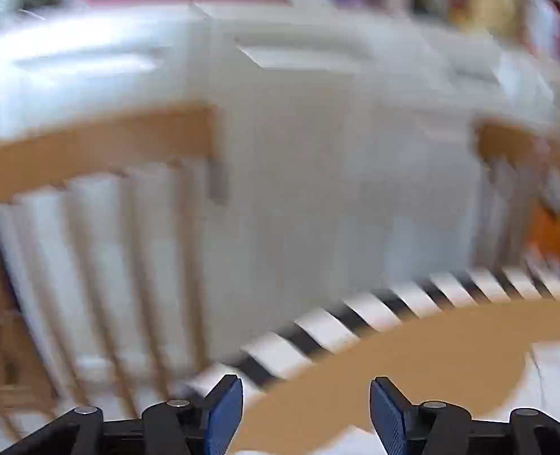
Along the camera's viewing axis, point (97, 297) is 41.2 cm out.
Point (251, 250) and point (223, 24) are 49.7 cm apart.
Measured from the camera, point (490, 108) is 95.1 cm away.
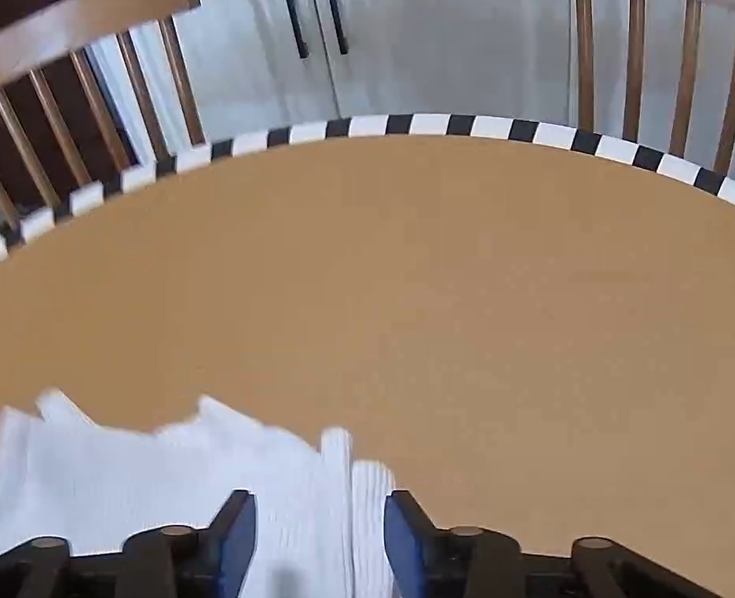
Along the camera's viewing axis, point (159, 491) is 21.6 cm out.
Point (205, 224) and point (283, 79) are 75.3 cm apart.
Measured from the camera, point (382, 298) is 29.8 cm away.
